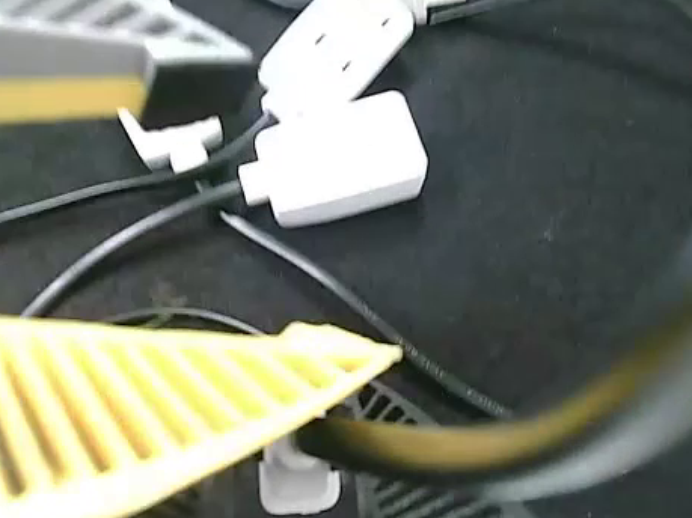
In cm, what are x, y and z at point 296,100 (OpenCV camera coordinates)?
(-1.6, -5.0, 21.7)

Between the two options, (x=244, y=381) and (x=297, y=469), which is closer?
(x=244, y=381)

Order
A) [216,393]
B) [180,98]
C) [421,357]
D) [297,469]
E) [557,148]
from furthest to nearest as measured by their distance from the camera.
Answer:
[557,148] > [421,357] > [297,469] > [180,98] > [216,393]

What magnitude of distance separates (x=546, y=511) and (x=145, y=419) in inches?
6.24

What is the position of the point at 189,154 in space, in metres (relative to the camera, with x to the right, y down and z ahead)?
(-0.050, -0.033, 0.217)

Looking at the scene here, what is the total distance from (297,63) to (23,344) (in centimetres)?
16.2

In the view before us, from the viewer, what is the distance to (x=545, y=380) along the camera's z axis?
20.7 cm

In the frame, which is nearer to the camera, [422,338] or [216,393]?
[216,393]

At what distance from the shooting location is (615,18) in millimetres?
245

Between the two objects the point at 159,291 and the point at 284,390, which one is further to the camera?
the point at 159,291

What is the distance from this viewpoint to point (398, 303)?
0.700 feet

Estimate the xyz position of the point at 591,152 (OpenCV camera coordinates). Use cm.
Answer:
(8.1, -3.5, 22.9)

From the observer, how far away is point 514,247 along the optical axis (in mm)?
219

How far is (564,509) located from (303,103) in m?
0.14

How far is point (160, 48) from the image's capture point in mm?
89

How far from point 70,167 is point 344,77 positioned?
9.5 centimetres

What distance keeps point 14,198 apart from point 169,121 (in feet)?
0.49

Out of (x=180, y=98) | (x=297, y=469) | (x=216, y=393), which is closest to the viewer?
(x=216, y=393)

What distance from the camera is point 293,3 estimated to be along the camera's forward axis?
0.24 meters

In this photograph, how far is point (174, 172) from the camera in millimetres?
220

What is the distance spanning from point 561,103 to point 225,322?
134mm

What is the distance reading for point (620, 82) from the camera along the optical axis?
0.24 metres

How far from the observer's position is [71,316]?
0.21 meters
